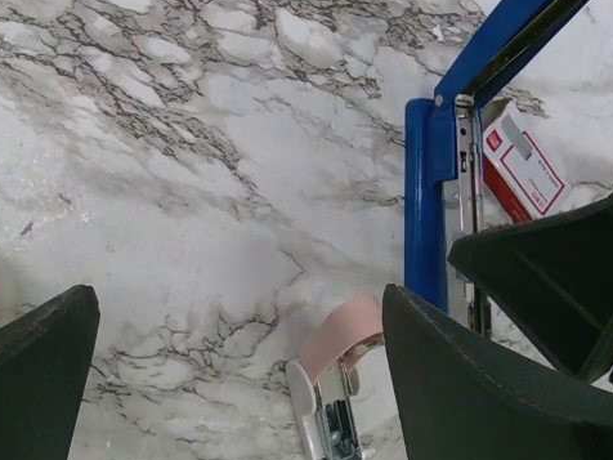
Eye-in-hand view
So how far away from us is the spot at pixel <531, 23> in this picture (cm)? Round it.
25 cm

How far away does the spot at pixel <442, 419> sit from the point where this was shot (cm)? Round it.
10 cm

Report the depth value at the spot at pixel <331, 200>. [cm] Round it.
29 cm

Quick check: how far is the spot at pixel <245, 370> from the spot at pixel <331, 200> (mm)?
94 mm

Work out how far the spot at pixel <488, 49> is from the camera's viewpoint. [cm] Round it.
26 cm

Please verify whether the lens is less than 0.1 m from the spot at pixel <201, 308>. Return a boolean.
false

